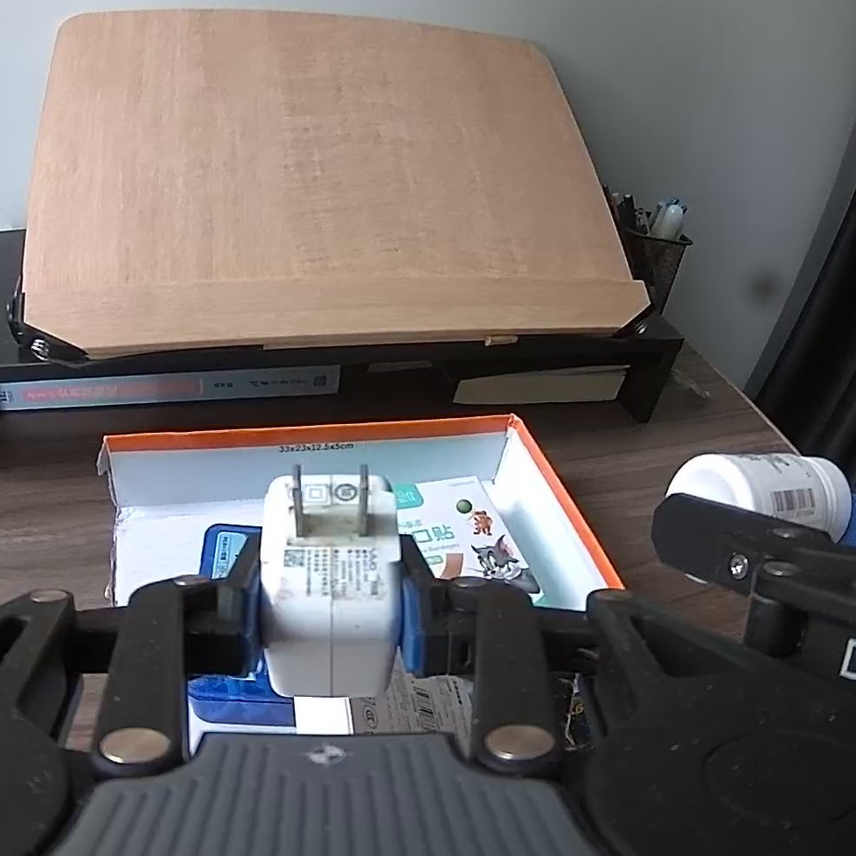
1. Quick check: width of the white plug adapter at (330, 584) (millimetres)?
25 millimetres.
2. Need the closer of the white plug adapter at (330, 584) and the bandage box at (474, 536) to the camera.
The white plug adapter.
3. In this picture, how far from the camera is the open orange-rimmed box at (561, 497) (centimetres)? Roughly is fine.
31 centimetres.
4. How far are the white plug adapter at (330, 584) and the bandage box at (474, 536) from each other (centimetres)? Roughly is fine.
20 centimetres.
